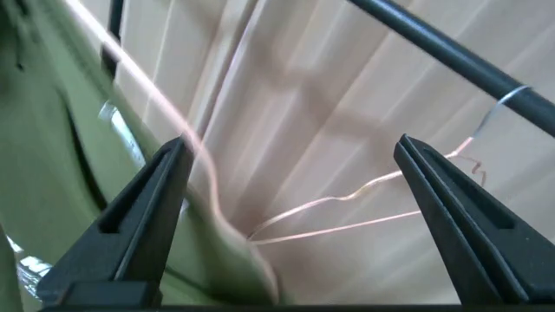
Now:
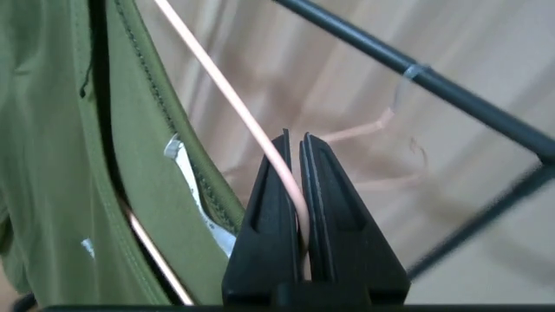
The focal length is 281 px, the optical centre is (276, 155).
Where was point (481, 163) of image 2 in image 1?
[538, 190]
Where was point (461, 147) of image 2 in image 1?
[517, 170]
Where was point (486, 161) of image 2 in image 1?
[545, 188]
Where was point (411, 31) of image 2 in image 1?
[479, 34]
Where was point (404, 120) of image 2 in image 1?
[453, 134]
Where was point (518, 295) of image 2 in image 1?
out of view
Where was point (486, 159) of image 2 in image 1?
[544, 185]
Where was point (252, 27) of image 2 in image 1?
[290, 16]
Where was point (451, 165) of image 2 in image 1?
[500, 189]
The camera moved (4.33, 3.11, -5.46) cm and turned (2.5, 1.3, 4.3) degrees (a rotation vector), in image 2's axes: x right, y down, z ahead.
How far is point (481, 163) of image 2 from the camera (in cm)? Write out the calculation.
In image 1: (538, 190)
Lens distortion: small
With the camera's turn undone = (538, 190) rotated by (-2.5, -1.3, -4.3) degrees = (530, 182)
Parallax in x = 530 - 481 = 49 px
Pixels from centre = 530 - 276 = 254 px
Depth = (focal length * move right - pixels from centre * move ahead) / parallax = (281 * 4.33 - 254 * (-5.46)) / 49 = (1216.73 - (-1386.84)) / 49 = 2603.57 / 49 = 53.1 cm
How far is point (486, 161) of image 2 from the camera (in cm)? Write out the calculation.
In image 1: (545, 188)
Lens distortion: small
With the camera's turn undone = (545, 188) rotated by (-2.5, -1.3, -4.3) degrees = (536, 180)
Parallax in x = 536 - 486 = 50 px
Pixels from centre = 536 - 276 = 260 px
Depth = (focal length * move right - pixels from centre * move ahead) / parallax = (281 * 4.33 - 260 * (-5.46)) / 50 = (1216.73 - (-1419.6)) / 50 = 2636.33 / 50 = 52.7 cm
